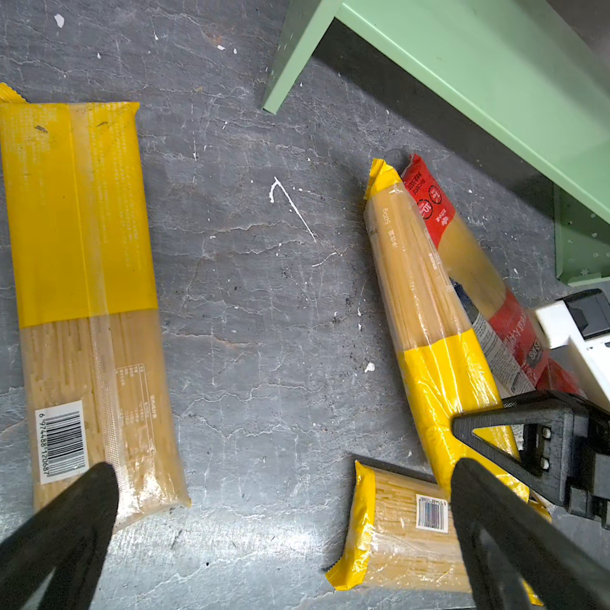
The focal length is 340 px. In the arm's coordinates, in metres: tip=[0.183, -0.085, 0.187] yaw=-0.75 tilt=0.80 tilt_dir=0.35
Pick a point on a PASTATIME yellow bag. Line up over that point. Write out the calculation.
PASTATIME yellow bag: at (98, 403)
Going straight down, the gripper lands at: (179, 417)
Offset right in the picture: about -0.053 m
Offset up in the picture: about 0.013 m
Picture right, in the arm's axes = (cos(yaw), sin(yaw)) = (cos(-0.75), sin(-0.75)) = (0.732, -0.682)
Picture up, in the arm's axes = (-sin(yaw), cos(yaw)) = (0.682, 0.732)
Move = offset right * picture right + offset up * picture up = -0.053 * (0.732, -0.682) + 0.013 * (0.682, 0.732) = (-0.030, 0.046) m
Target = tip + move = (0.183, -0.085) + (-0.030, 0.046) = (0.153, -0.039) m
Distance to move = sqrt((-0.030)^2 + 0.046^2) = 0.055 m
Lined up already (within 0.02 m)? 0.055 >= 0.02, so no
